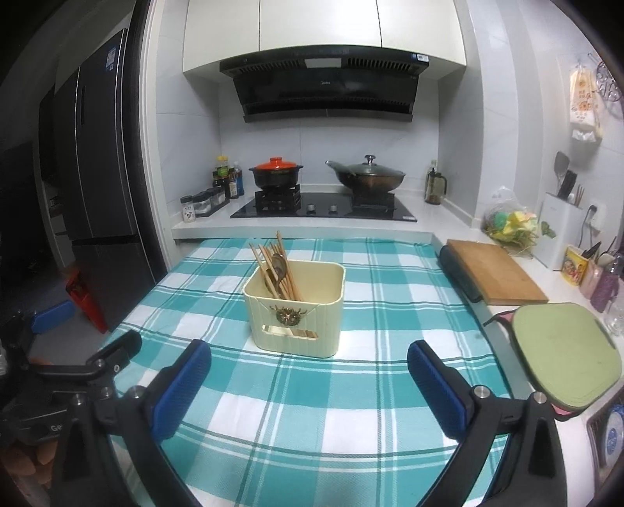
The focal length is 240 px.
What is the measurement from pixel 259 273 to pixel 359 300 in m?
0.24

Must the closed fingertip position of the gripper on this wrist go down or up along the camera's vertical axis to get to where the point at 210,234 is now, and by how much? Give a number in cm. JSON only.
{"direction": "up", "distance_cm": 17.6}

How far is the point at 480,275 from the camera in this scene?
0.46 m

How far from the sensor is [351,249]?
76.9 cm

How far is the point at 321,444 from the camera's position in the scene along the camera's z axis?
264 millimetres

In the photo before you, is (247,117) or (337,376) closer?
(337,376)

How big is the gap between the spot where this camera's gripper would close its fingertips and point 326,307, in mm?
218

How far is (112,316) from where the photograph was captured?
4.034ft

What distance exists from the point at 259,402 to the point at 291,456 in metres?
0.10

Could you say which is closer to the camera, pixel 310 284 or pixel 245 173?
pixel 310 284

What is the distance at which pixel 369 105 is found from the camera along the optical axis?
3.127 ft

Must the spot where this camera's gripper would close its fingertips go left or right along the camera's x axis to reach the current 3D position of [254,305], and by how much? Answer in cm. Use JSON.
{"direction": "left", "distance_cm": 8.6}

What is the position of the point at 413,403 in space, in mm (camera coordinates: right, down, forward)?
(165, 208, 305)

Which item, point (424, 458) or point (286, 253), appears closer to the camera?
point (424, 458)

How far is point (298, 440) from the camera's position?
271 millimetres

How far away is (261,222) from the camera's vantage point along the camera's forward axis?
868 mm

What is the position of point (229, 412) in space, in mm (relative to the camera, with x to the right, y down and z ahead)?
(-121, 218, 307)

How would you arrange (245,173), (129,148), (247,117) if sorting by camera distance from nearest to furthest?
(129,148) < (247,117) < (245,173)

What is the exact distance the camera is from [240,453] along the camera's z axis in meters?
0.25

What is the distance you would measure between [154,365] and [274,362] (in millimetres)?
244

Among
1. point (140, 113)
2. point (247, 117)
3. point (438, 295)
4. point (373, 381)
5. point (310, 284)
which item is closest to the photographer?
point (373, 381)

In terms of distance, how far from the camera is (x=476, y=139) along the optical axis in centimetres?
67.1

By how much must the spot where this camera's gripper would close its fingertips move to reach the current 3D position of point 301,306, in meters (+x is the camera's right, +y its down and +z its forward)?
(-0.011, 0.017, 0.221)

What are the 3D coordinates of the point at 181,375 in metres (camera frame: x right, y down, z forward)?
(-0.053, 0.044, 0.084)

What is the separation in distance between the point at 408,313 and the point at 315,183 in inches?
39.82

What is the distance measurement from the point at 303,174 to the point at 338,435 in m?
1.26

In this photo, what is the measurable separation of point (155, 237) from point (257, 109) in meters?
0.81
